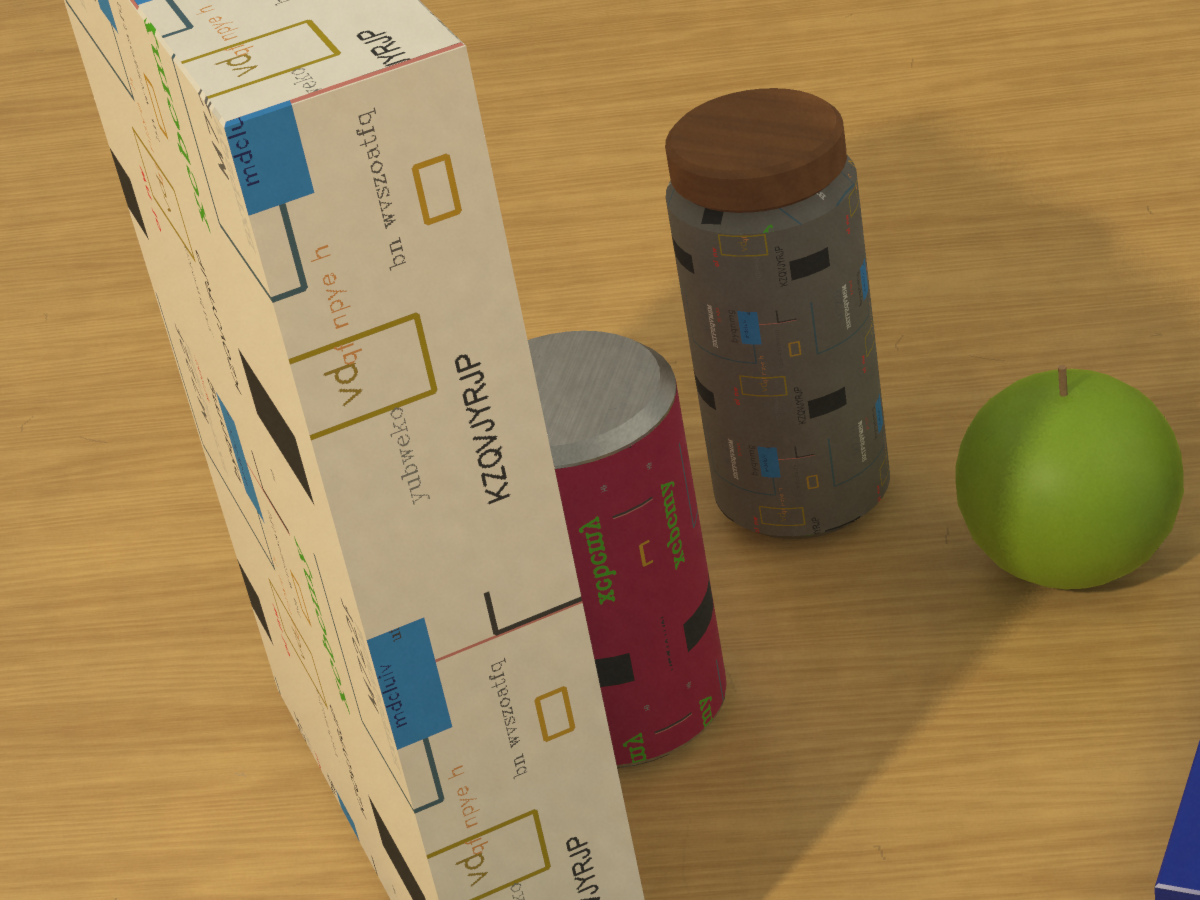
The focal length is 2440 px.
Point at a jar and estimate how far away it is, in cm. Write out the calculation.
Location: (778, 311)
Endpoints: (750, 90), (800, 538)
Size in pixels = √((800 − 750)² + (538 − 90)²) = 451 px
Physical size ≈ 15.0 cm
Distance from the camera = focal length × physical size ÷ size in pixels = 2440 × 15.0 ÷ 451 = 81.2 cm
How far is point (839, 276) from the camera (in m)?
0.766
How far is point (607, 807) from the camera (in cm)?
62.1
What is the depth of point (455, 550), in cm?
56.1
